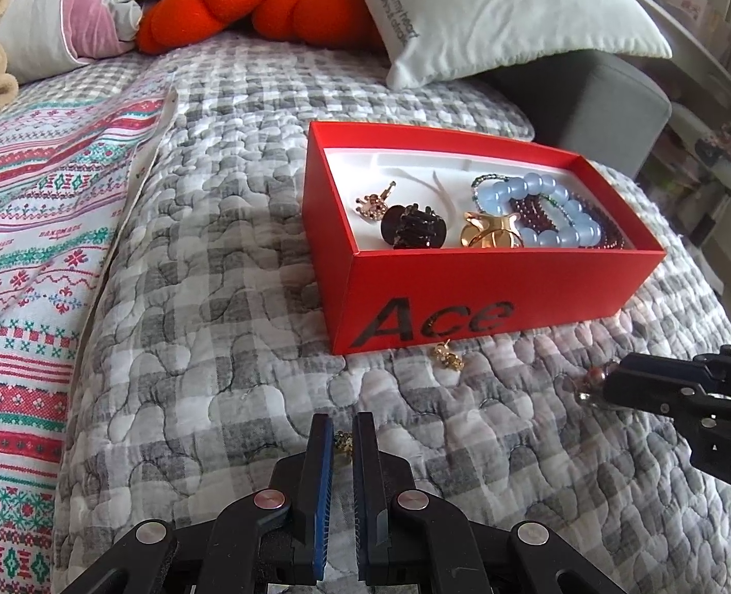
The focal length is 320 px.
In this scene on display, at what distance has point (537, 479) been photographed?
0.130 meters

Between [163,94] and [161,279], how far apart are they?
293 mm

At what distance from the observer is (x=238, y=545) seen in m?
0.059

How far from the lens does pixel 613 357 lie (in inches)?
7.15

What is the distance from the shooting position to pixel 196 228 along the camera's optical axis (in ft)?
0.625

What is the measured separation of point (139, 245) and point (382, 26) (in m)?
0.418

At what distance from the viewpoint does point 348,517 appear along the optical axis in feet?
0.362

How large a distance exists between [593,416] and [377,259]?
134 millimetres

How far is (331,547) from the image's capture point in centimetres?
10.3

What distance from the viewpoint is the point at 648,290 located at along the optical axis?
0.230 meters

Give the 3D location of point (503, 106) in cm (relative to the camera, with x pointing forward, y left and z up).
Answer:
(45.0, -19.0, 26.2)

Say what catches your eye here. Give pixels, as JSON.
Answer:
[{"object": "woven patterned cloth", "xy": [11, 242]}]

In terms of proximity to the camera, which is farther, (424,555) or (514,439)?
(514,439)

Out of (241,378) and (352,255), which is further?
(241,378)

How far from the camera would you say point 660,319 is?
0.697 ft

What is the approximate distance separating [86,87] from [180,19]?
188 millimetres

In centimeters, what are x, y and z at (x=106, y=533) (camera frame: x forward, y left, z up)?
(9.3, 9.3, -8.4)

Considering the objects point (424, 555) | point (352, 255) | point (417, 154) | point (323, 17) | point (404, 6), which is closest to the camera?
point (424, 555)
